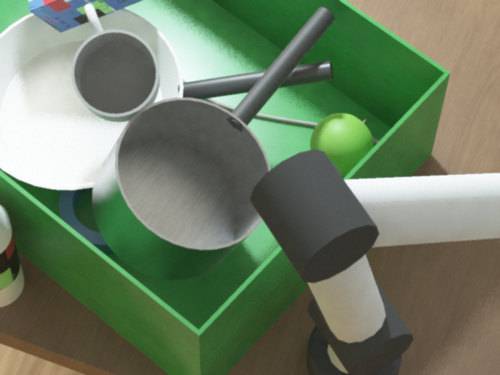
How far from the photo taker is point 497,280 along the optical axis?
67.17 inches

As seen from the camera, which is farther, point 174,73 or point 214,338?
point 174,73

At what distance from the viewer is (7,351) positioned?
2.376 metres

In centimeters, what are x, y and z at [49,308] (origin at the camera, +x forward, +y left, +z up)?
(168.0, 21.7, -13.2)

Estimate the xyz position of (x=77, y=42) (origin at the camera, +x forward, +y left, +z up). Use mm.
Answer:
(1800, 200, 168)

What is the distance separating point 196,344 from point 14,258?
0.240 m

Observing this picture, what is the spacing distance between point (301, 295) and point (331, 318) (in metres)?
0.224

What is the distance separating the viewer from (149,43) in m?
1.767

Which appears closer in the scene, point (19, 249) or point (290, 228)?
point (290, 228)

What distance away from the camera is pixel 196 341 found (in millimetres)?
1500

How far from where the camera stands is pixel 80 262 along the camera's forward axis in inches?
62.32

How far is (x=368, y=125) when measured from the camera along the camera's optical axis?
179.7 centimetres

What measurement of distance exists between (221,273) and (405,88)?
28.8cm

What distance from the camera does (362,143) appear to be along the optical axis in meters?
1.699

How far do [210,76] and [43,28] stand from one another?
0.203 metres

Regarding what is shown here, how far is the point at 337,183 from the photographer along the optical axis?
1270mm

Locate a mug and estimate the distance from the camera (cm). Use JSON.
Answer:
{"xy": [115, 72], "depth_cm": 167.1}

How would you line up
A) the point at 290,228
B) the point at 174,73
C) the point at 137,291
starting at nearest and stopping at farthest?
the point at 290,228 → the point at 137,291 → the point at 174,73
